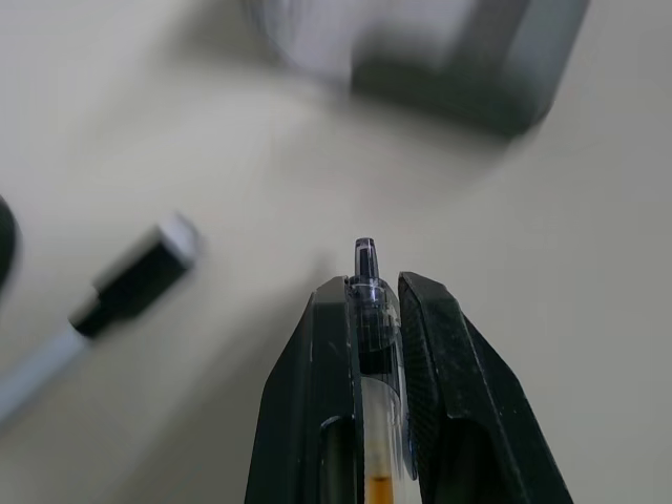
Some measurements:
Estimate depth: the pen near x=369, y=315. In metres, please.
about 0.095 metres
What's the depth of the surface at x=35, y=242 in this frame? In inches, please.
about 5.5 inches
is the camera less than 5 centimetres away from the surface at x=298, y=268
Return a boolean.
false
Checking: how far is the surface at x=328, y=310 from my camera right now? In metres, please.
about 0.079 metres
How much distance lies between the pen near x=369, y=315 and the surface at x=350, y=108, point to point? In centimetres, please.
about 8.5 centimetres
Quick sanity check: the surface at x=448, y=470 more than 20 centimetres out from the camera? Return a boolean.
false
